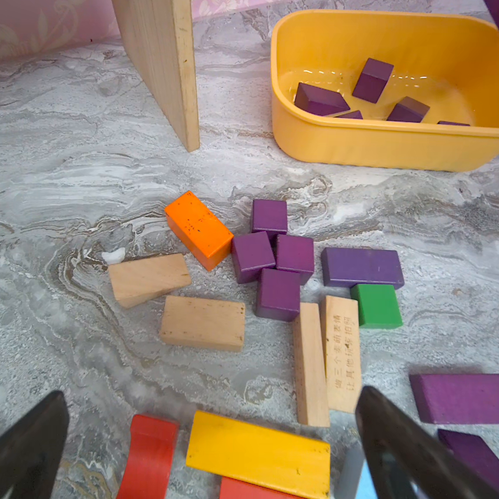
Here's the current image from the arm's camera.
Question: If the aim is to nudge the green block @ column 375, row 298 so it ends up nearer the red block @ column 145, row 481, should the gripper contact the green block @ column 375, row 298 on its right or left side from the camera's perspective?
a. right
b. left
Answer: a. right

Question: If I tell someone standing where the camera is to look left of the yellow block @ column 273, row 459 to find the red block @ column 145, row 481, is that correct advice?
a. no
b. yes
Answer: b. yes

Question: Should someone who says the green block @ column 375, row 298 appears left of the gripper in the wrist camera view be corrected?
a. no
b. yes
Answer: b. yes

